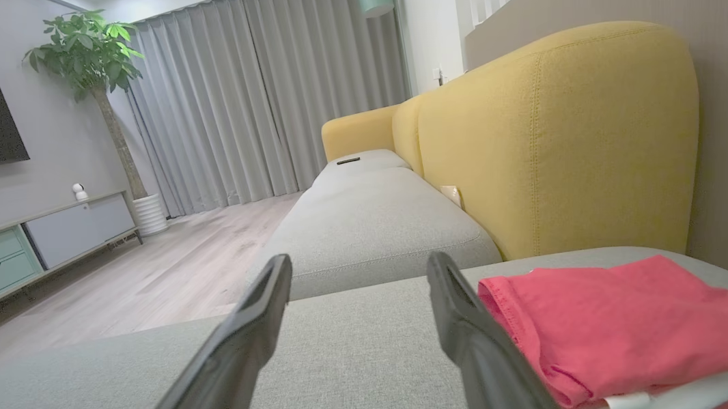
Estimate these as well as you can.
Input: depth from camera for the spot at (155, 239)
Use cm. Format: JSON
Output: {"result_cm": 302.0}
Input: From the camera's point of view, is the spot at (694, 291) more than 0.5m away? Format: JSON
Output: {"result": false}
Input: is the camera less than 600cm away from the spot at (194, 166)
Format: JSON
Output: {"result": true}
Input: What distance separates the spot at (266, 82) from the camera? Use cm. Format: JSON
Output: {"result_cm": 370.1}
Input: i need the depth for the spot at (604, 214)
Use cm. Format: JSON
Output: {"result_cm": 58.5}
